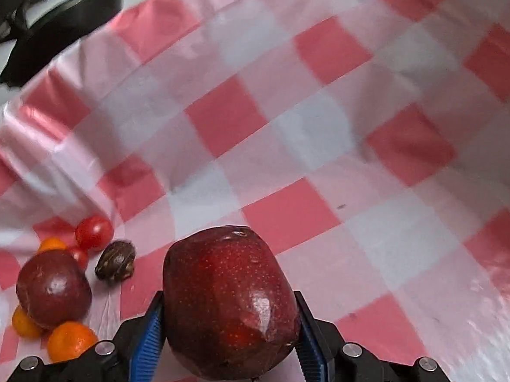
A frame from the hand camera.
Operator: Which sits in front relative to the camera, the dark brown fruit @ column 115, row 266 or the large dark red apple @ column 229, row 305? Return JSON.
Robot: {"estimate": "large dark red apple"}
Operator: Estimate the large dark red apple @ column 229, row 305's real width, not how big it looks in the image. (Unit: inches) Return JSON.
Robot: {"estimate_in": 2}
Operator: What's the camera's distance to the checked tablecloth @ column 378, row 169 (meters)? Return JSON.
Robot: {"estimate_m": 0.17}
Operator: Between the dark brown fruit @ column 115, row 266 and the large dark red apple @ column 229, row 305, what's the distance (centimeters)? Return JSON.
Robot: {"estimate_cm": 14}
